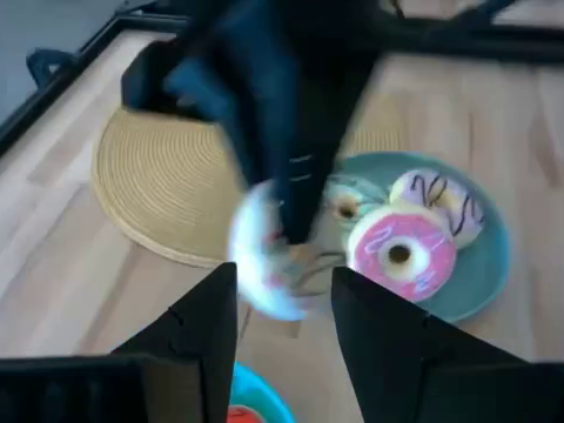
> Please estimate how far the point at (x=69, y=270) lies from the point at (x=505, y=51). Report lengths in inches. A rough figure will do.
28 inches.
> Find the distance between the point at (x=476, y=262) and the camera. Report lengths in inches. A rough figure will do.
16 inches.
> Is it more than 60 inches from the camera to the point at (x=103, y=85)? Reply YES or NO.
NO.
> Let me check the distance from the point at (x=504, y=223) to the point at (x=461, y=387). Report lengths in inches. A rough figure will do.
17 inches.
